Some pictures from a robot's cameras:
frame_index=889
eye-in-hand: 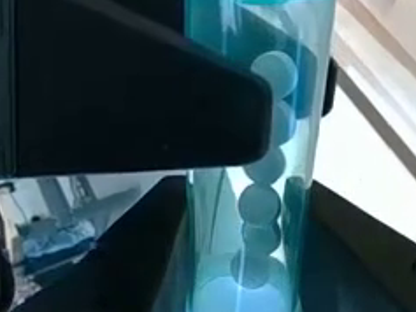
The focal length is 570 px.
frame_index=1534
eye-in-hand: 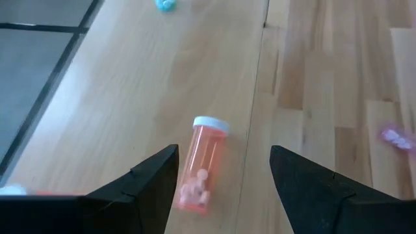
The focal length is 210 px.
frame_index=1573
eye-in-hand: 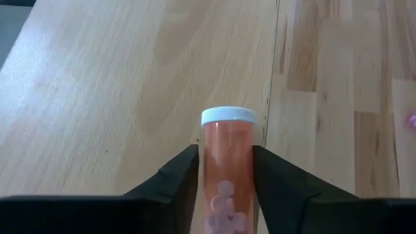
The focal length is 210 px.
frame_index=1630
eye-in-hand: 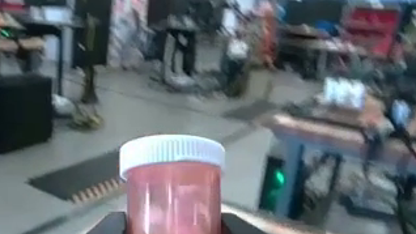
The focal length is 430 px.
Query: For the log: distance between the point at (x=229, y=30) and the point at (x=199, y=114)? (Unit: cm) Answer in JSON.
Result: {"value_cm": 146.0}
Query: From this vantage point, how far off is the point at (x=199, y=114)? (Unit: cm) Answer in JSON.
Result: {"value_cm": 506.2}
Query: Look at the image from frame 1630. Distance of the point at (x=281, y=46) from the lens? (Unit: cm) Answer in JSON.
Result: {"value_cm": 580.4}
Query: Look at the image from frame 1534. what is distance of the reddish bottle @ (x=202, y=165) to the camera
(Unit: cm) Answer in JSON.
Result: {"value_cm": 16.1}
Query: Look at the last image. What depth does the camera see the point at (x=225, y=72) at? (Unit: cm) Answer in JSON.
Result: {"value_cm": 597.6}
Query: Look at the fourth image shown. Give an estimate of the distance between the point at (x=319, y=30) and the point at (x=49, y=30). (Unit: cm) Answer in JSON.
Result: {"value_cm": 331.7}
